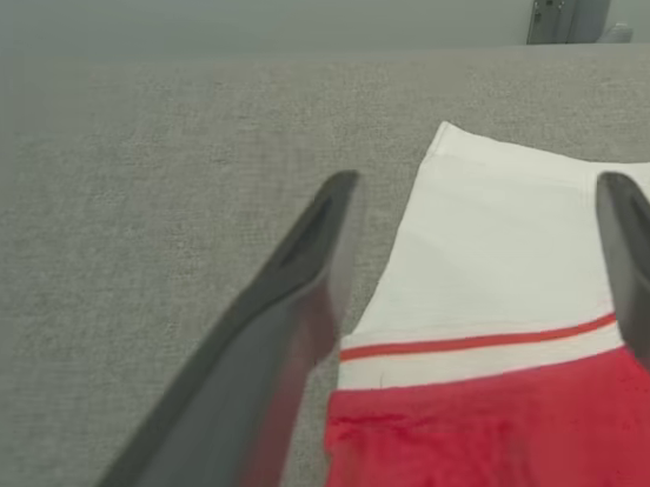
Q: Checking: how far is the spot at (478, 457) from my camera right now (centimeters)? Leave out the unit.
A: 17.7
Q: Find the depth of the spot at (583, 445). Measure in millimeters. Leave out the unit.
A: 174
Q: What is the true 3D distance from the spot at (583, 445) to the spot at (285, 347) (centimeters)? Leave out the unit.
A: 13.6
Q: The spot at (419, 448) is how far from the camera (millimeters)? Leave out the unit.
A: 180
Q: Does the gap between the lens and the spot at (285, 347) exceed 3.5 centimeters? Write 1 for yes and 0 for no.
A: 1
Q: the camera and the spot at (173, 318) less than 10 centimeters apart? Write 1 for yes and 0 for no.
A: 0
